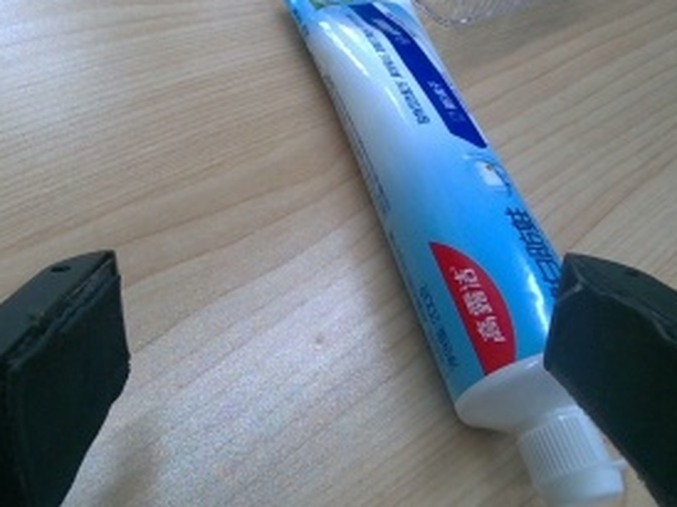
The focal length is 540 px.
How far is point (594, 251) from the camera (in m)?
0.182
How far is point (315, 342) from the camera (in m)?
0.146
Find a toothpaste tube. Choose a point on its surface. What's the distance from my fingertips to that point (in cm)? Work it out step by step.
Where the fingertips would meet: pixel (351, 299), depth ~ 11.2 cm
Toothpaste tube: pixel (475, 258), depth ~ 12.7 cm
Ahead = object depth - fingertip depth = 12.7 - 11.2 = 1.5 cm
Right of the fingertips ~ 3.1 cm
Down from the fingertips ~ -0.9 cm
Total distance = sqrt(ahead**2 + right**2 + down**2) = sqrt(1.5**2 + 3.1**2 + (-0.9)**2) = 3.6 cm
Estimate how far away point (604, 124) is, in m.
0.222
